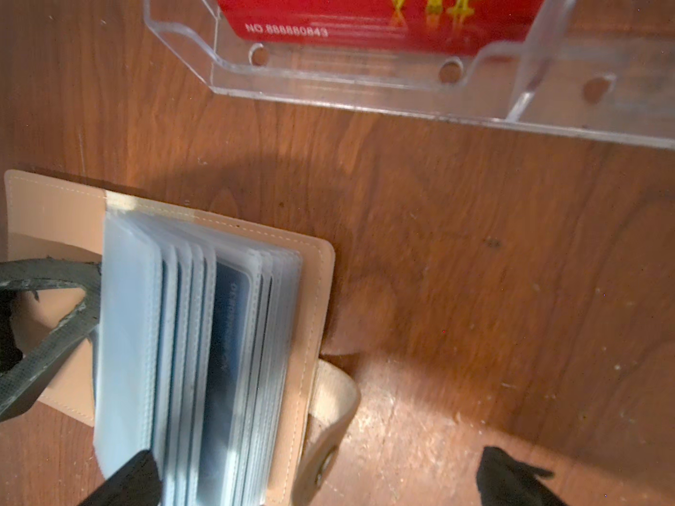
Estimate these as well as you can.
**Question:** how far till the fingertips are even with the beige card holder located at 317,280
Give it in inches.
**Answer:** 1.5 inches.

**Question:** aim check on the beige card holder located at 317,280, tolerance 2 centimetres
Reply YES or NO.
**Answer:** NO.

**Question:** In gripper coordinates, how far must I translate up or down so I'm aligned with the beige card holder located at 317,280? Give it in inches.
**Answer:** 1.5 inches up.

